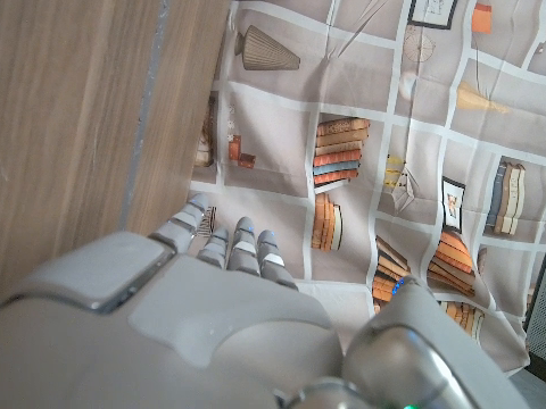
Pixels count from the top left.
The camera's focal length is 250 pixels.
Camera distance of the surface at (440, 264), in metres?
0.575m
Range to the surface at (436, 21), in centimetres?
55.3cm
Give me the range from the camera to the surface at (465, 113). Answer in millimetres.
562mm
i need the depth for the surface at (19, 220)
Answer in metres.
0.141m
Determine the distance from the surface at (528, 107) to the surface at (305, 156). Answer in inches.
20.6in
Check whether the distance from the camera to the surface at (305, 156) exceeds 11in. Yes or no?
yes
